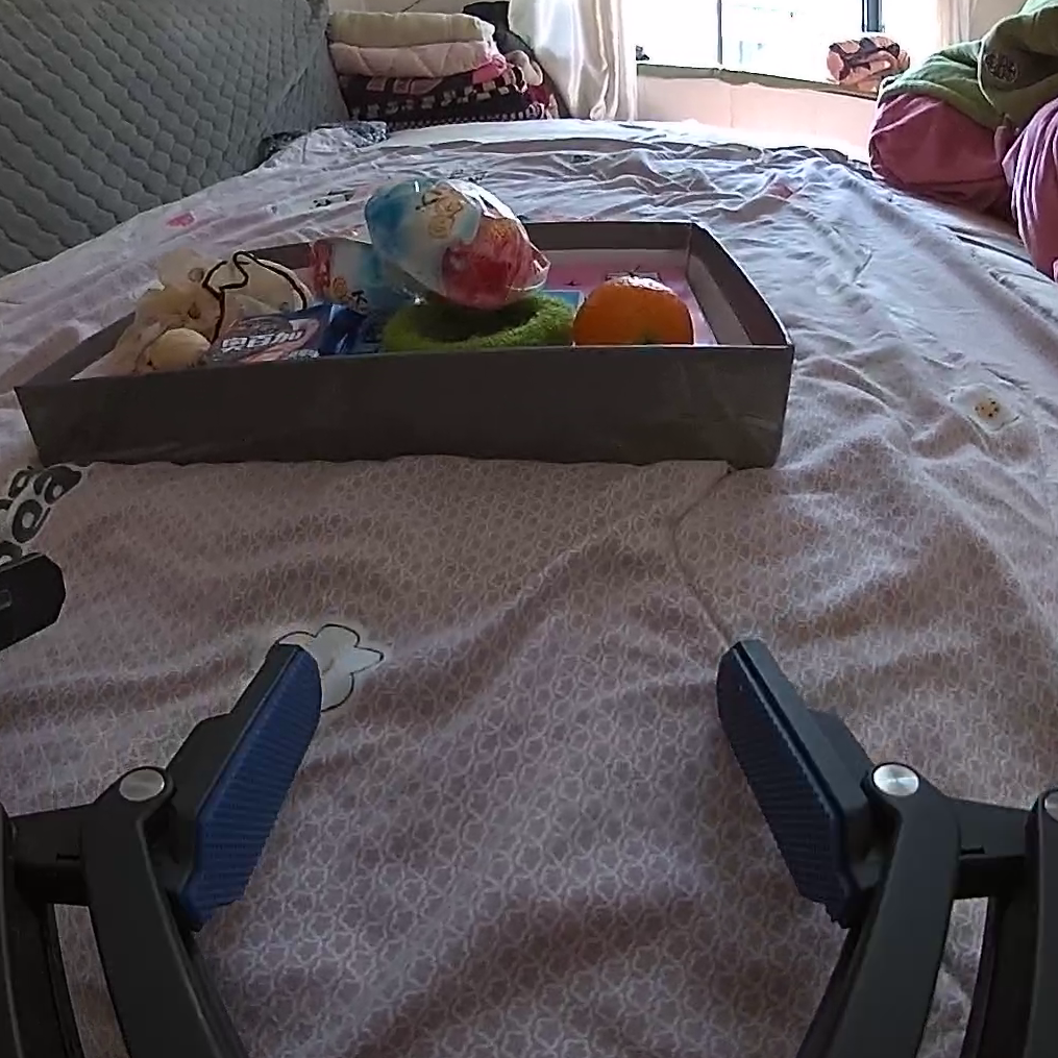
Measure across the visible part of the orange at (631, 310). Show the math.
Real size ≈ 3.6 cm
Endpoints: (577, 311), (688, 310)
Size in the image = sqrt((688 - 577)^2 + (311 - 310)^2) = 111 px
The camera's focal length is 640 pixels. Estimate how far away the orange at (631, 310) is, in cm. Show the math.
Depth = focal length * real size / size in the image = 640 * 3.6 / 111 = 20.8 cm
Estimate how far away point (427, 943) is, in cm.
8.2
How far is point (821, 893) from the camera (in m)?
0.062
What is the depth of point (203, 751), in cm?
7.8
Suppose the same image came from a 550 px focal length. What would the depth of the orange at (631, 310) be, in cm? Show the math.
Depth = focal length * real size / size in the image = 550 * 3.6 / 111 = 17.8 cm
